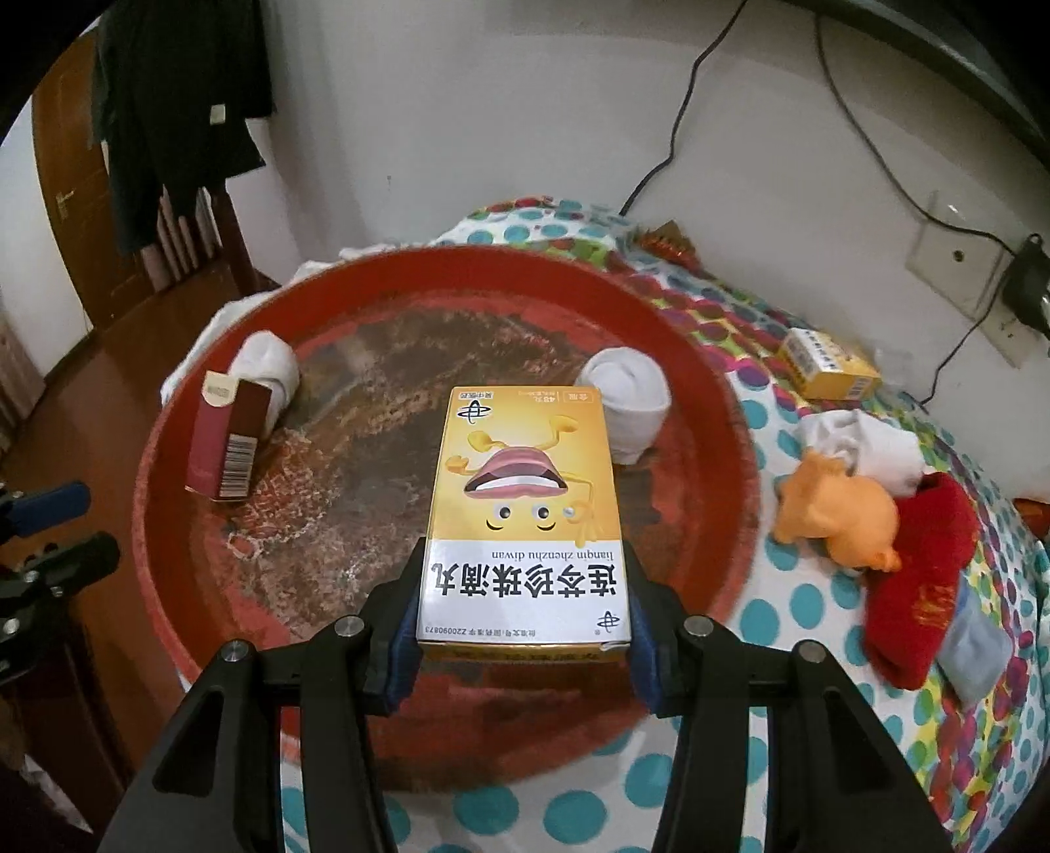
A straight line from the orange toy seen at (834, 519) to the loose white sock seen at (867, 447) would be 6.4 cm long.
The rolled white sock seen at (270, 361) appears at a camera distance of 19.9 cm.
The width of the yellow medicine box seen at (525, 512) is 5.1 cm.
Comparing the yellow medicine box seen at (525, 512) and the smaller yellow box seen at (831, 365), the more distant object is the smaller yellow box.
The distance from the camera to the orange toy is 14.9 cm.
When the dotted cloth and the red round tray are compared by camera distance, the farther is the red round tray.
